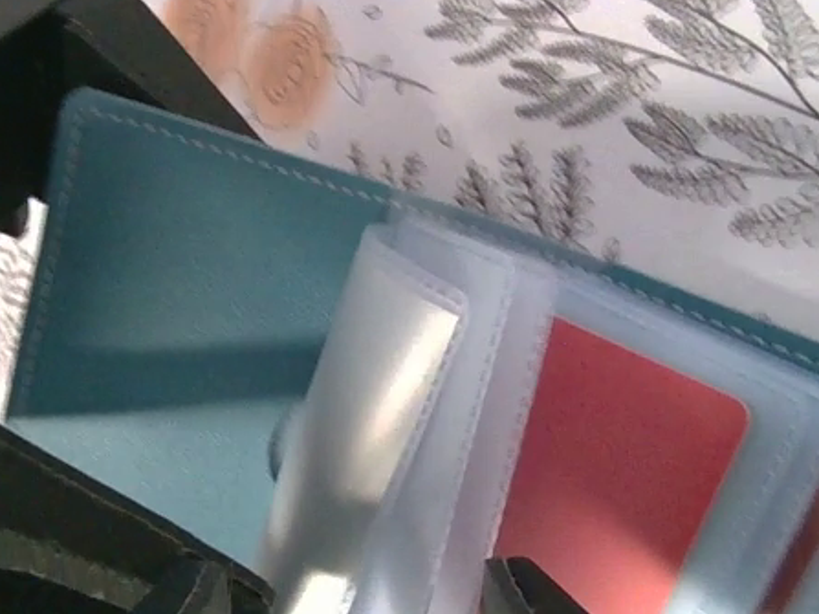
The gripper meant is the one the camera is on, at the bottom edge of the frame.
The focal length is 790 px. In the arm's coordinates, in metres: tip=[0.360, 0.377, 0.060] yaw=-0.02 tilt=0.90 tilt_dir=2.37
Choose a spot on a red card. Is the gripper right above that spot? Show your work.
Red card: at (634, 431)
Spot straight below the gripper: (413, 588)
Offset right in the image: about 0.021 m
Offset up in the image: about 0.019 m
Image right, in the arm's axes = (cos(yaw), sin(yaw)) = (cos(-0.02), sin(-0.02)) = (1.000, -0.020)
Image up, in the arm's axes = (-sin(yaw), cos(yaw)) = (0.020, 1.000)
Move = offset right * image right + offset up * image up = 0.021 * (1.000, -0.020) + 0.019 * (0.020, 1.000) = (0.021, 0.019) m
New position = tip + move = (0.360, 0.377) + (0.021, 0.019) = (0.381, 0.396) m
Length of the move = sqrt(0.021^2 + 0.019^2) = 0.028 m
Lined up (within 0.02 m)? 0.028 >= 0.02, so no
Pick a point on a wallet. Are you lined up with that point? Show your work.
Wallet: at (387, 391)
Spot straight below the gripper: (413, 588)
Offset right in the image: about -0.001 m
Offset up in the image: about 0.025 m
Image right, in the arm's axes = (cos(yaw), sin(yaw)) = (cos(-0.02), sin(-0.02)) = (1.000, -0.020)
Image up, in the arm's axes = (-sin(yaw), cos(yaw)) = (0.020, 1.000)
Move = offset right * image right + offset up * image up = -0.001 * (1.000, -0.020) + 0.025 * (0.020, 1.000) = (-0.001, 0.025) m
New position = tip + move = (0.360, 0.377) + (-0.001, 0.025) = (0.359, 0.402) m
Length of the move = sqrt((-0.001)^2 + 0.025^2) = 0.025 m
Lined up (within 0.02 m)? 0.025 >= 0.02, so no
